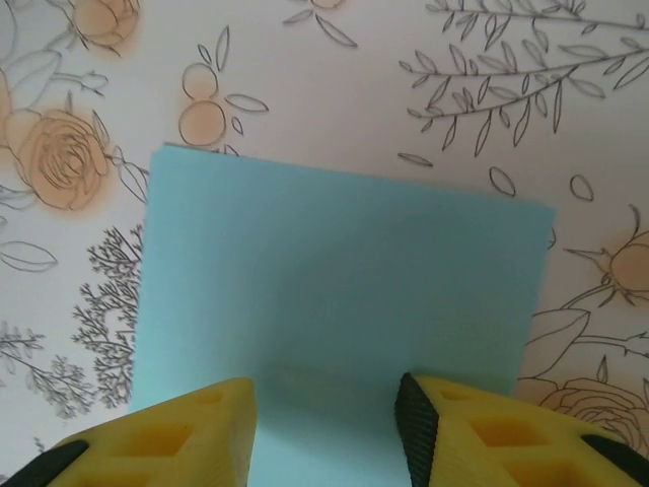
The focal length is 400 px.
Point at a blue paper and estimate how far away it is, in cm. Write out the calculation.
Location: (320, 284)
Opposite edges: (140, 305), (519, 363)
Span in the image = sqrt((519 - 140)**2 + (363 - 305)**2) = 383 px
True span ~ 9.5 cm
Depth = focal length * true span / span in the image = 400 * 9.5 / 383 = 9.9 cm
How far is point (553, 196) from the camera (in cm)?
8.3
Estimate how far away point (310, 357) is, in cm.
9.8
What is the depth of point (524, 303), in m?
0.086
